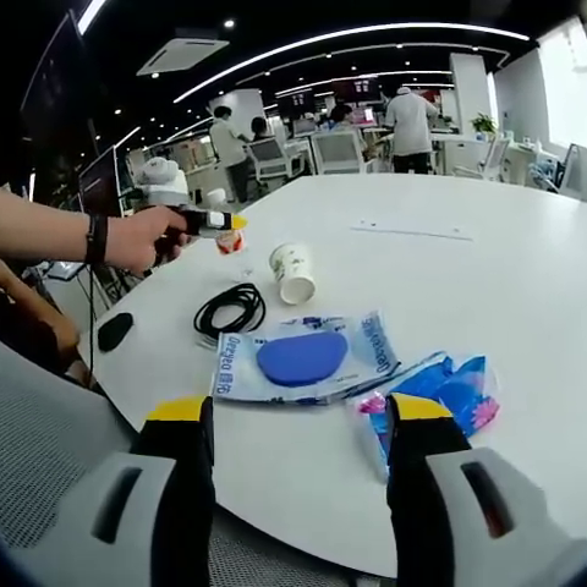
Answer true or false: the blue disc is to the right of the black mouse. true
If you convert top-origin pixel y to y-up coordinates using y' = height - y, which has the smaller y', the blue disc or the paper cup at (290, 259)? the blue disc
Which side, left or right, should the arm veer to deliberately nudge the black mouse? left
